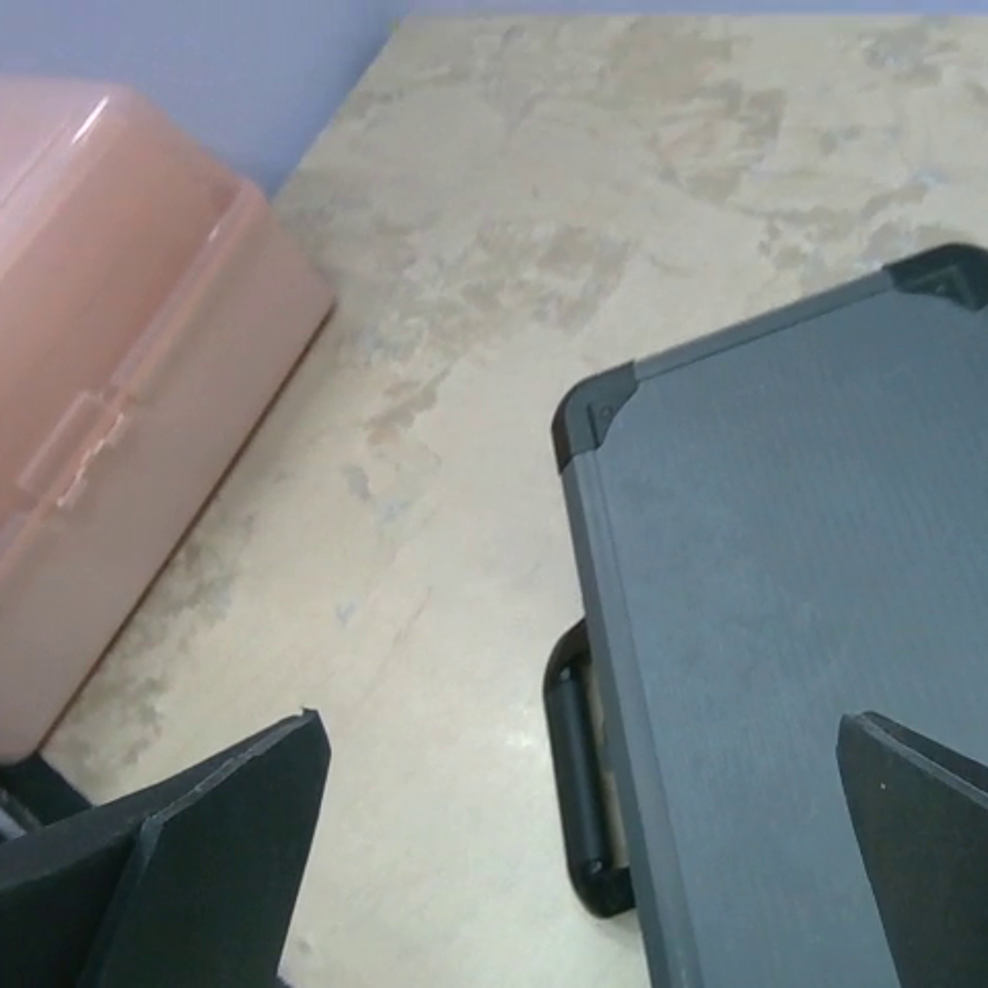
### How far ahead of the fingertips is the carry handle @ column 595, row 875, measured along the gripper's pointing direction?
Roughly 10.3 centimeters ahead of the tips.

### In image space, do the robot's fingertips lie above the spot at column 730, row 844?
Yes.

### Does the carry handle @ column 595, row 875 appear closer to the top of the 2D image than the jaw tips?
No.

